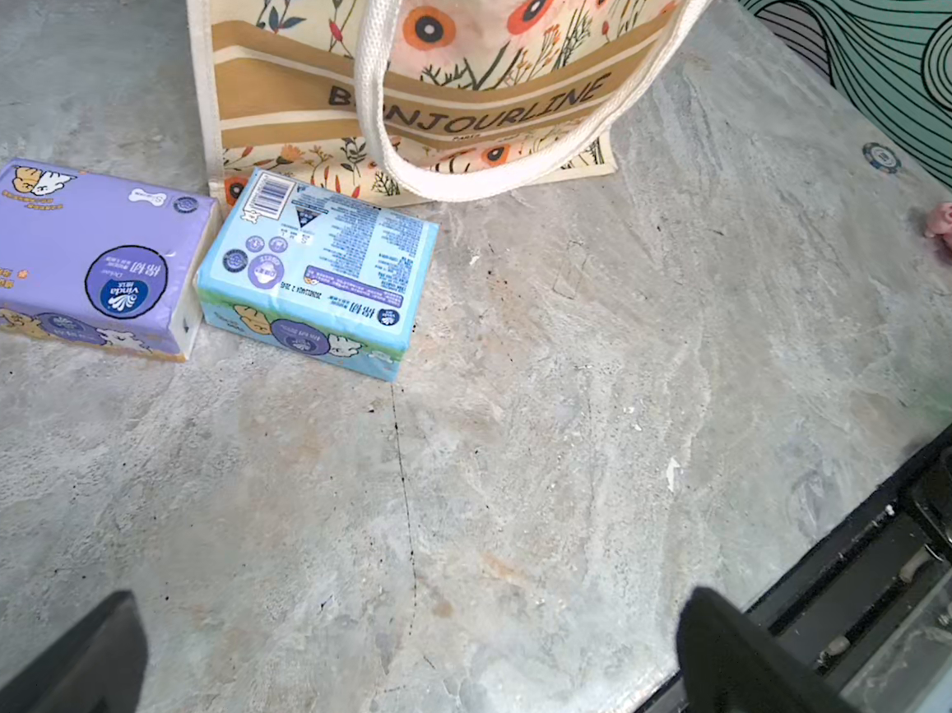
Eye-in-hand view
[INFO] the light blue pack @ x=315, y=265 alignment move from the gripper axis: 0.062 metres to the left, 0.059 metres down.
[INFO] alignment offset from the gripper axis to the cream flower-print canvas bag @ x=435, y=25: 0.013 metres to the right, 0.073 metres up.
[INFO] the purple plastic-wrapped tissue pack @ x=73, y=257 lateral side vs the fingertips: Left.
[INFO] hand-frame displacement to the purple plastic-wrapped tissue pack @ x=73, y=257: 0.205 metres to the left, 0.047 metres down, 0.246 metres forward.
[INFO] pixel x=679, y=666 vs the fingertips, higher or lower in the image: Lower.
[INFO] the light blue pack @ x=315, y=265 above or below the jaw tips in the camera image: Above.
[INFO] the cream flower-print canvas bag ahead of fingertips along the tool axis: 0.256 metres.
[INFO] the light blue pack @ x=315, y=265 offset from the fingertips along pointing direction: 0.263 metres.
